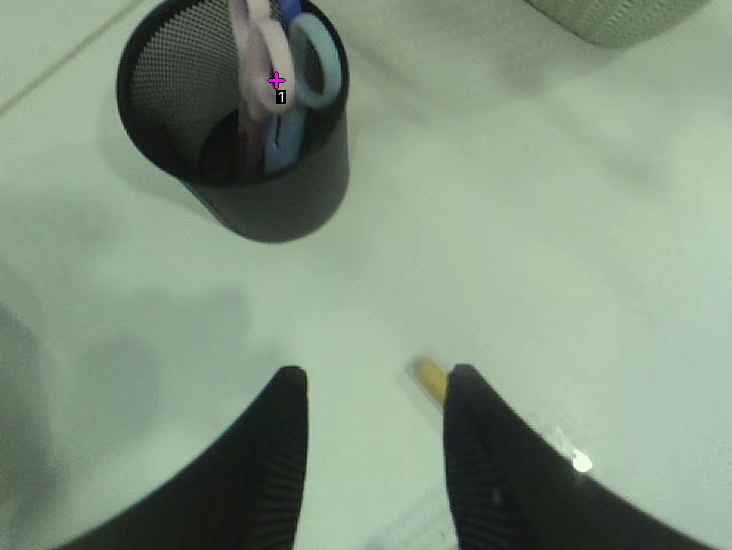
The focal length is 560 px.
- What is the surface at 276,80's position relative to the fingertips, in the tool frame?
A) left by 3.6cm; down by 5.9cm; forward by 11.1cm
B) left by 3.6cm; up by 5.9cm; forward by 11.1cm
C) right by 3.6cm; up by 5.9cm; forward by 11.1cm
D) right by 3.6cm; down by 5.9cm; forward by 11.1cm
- B) left by 3.6cm; up by 5.9cm; forward by 11.1cm
